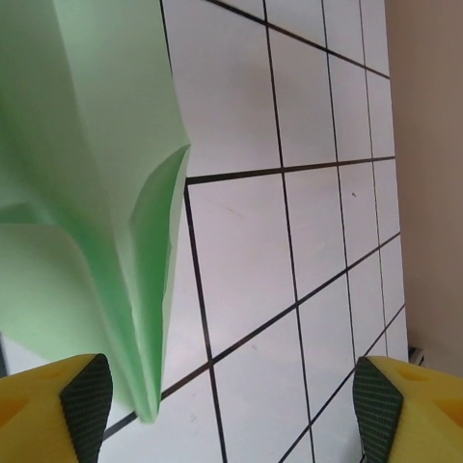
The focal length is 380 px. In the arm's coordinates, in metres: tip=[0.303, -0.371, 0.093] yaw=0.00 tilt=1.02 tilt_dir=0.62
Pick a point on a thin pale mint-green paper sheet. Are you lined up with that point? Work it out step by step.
Thin pale mint-green paper sheet: pixel (53, 142)
Going straight down, the gripper lands at: (58, 332)
Gap right in the image ≈ -0.005 m
Gap up in the image ≈ 0.071 m
Image right, in the arm's axes = (cos(yaw), sin(yaw)) = (cos(0.00), sin(0.00)) = (1.000, 0.000)
Image up, in the arm's axes = (-sin(yaw), cos(yaw)) = (0.000, 1.000)
Move = gap right · image right + gap up · image up = -0.005 · (1.000, 0.000) + 0.071 · (0.000, 1.000) = (-0.005, 0.071) m
Goal = tip + move = (0.303, -0.371) + (-0.005, 0.071) = (0.298, -0.300) m
Length of the move = √((-0.005)² + 0.071²) = 0.071 m
Lined up (within 0.02 m)? 0.071 ≥ 0.02, so no
